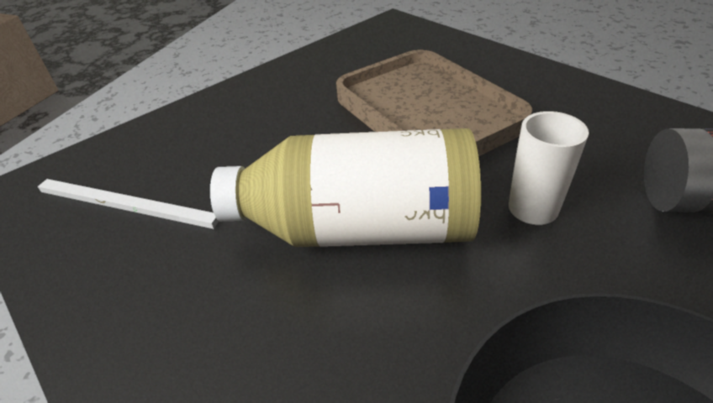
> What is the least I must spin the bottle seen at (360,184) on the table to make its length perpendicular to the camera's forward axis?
1 deg.
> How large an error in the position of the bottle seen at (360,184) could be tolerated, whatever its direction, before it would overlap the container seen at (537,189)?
2.7 cm.
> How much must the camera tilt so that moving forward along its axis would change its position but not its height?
42 deg.
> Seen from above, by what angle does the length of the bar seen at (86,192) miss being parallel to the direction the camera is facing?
69 deg.
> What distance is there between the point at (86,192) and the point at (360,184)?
19.7 cm.
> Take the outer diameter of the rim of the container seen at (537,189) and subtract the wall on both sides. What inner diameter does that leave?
2.9 cm.
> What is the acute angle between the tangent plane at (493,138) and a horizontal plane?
89 deg.
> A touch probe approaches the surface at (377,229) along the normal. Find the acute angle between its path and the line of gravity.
88 deg.
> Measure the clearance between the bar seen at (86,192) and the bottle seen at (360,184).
1.7 cm.
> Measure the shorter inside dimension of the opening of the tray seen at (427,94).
8.7 cm.
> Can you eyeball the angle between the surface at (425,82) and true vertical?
90 deg.
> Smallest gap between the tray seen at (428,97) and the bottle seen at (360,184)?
2.1 cm.
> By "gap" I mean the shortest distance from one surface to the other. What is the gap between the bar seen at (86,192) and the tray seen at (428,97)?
12.9 cm.
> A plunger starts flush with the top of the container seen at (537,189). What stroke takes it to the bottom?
5.4 cm.
